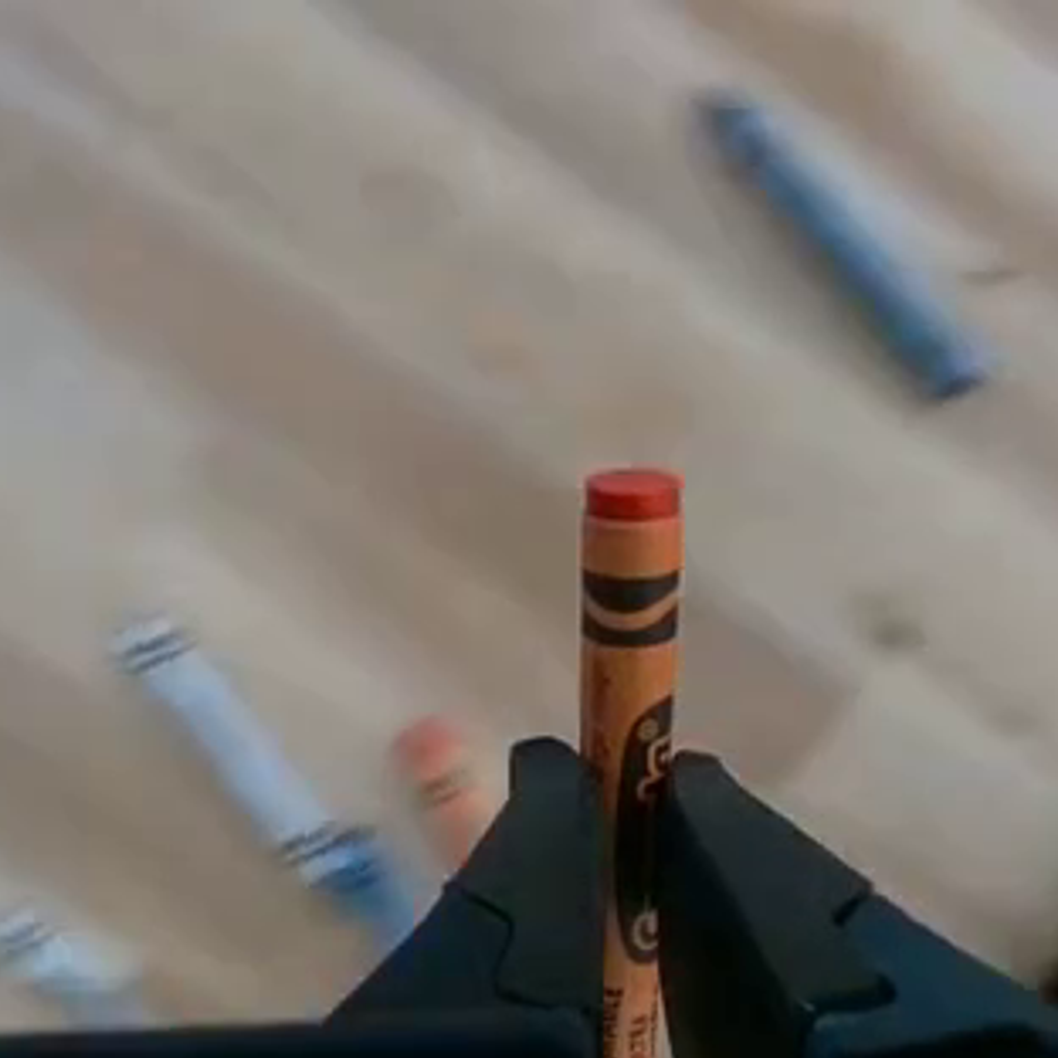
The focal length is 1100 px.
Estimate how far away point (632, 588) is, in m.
0.09
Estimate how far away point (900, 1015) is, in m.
0.06
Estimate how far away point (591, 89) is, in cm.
25.4
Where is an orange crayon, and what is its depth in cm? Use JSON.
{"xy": [632, 496], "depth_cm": 9.1}
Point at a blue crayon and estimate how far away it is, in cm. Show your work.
Location: (934, 350)
Edge pixels: (717, 92), (966, 388)
Span in pixels = √((966 - 717)² + (388 - 92)²) = 387 px
True span ≈ 9.2 cm
Distance from the camera = focal length · true span / span in pixels = 1100 · 9.2 / 387 = 26.1 cm
